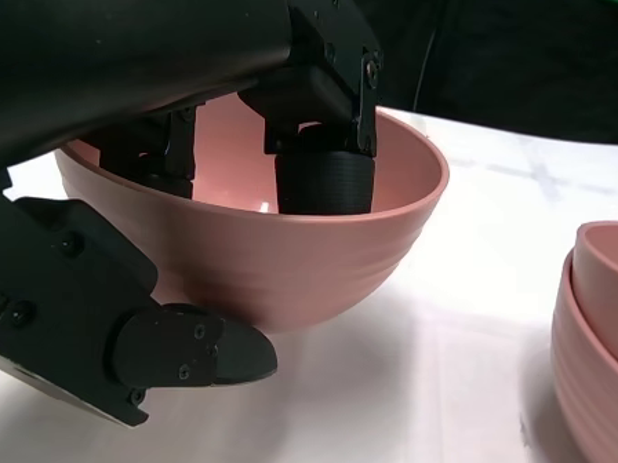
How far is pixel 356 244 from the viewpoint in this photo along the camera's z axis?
0.132m

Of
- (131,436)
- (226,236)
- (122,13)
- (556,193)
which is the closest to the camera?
(122,13)

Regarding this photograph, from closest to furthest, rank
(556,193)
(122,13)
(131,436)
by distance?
1. (122,13)
2. (131,436)
3. (556,193)

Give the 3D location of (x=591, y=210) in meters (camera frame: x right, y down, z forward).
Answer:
(0.181, -0.014, 0.351)

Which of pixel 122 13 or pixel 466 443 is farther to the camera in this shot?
pixel 466 443

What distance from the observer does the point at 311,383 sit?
193mm

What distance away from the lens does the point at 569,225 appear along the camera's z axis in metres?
0.327

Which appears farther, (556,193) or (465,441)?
(556,193)

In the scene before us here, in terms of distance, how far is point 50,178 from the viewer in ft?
0.935

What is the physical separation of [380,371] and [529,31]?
0.659 meters

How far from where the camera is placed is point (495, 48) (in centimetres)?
73.1

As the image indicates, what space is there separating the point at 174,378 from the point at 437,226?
0.726 feet

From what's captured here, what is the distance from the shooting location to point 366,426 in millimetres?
182

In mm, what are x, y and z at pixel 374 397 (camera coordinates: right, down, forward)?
(23, 58, 193)

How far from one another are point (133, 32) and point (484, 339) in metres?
0.200

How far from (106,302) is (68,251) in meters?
0.011

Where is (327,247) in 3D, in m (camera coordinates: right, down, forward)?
(0.004, 0.004, 0.127)

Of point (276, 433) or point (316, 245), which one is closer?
point (316, 245)

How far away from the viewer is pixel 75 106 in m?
0.065

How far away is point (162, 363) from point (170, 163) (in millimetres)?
59

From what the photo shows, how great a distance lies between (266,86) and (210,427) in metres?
0.109

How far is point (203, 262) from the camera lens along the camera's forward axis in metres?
0.126

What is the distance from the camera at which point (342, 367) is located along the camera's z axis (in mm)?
203
